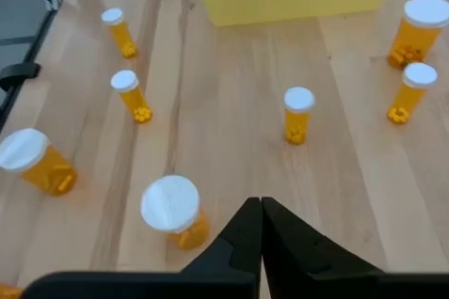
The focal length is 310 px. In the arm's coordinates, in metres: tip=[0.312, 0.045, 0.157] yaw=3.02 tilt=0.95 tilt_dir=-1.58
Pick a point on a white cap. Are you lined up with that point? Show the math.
White cap: pixel (169, 205)
Spot straight below the gripper: (273, 288)
Error right in the image ≈ -0.071 m
Error up in the image ≈ 0.049 m
Image right, in the arm's axes = (cos(yaw), sin(yaw)) = (cos(3.02), sin(3.02)) = (-0.993, 0.121)
Image up, in the arm's axes = (-sin(yaw), cos(yaw)) = (-0.121, -0.993)
Move = error right × image right + error up × image up = -0.071 × (-0.993, 0.121) + 0.049 × (-0.121, -0.993) = (0.065, -0.057) m
Goal = tip + move = (0.312, 0.045) + (0.065, -0.057) = (0.377, -0.012) m
Distance to move = √(0.065² + (-0.057)²) = 0.086 m
Lined up (within 0.02 m)? 0.086 ≥ 0.02, so no
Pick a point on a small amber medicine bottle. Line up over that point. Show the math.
Small amber medicine bottle: pixel (427, 9)
Spot straight below the gripper: (273, 288)
Error right in the image ≈ 0.175 m
Error up in the image ≈ 0.247 m
Image right, in the arm's axes = (cos(yaw), sin(yaw)) = (cos(3.02), sin(3.02)) = (-0.993, 0.121)
Image up, in the arm's axes = (-sin(yaw), cos(yaw)) = (-0.121, -0.993)
Move = error right × image right + error up × image up = 0.175 × (-0.993, 0.121) + 0.247 × (-0.121, -0.993) = (-0.204, -0.224) m
Goal = tip + move = (0.312, 0.045) + (-0.204, -0.224) = (0.108, -0.179) m
Distance to move = √((-0.204)² + (-0.224)²) = 0.303 m
Already lined up (within 0.02 m)? 0.303 ≥ 0.02, so no
